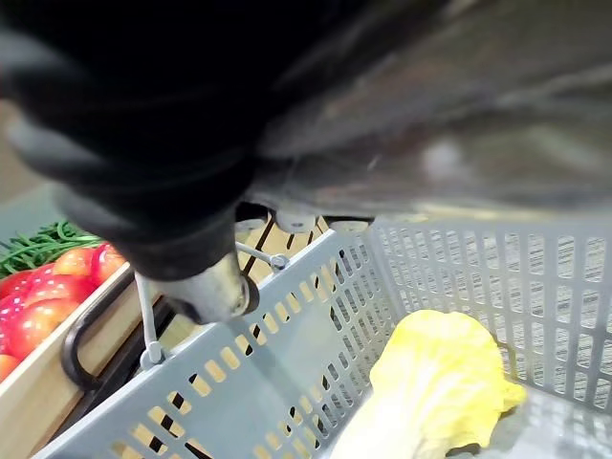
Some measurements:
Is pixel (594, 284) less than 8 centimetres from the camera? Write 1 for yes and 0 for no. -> 0
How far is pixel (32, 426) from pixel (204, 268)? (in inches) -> Roughly 15.9 inches
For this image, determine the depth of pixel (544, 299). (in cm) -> Roughly 20.9 centimetres
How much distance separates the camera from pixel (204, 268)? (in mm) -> Roughly 80 millimetres
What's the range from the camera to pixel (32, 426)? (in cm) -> Roughly 30.8 centimetres
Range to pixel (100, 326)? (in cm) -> Roughly 40.8 centimetres
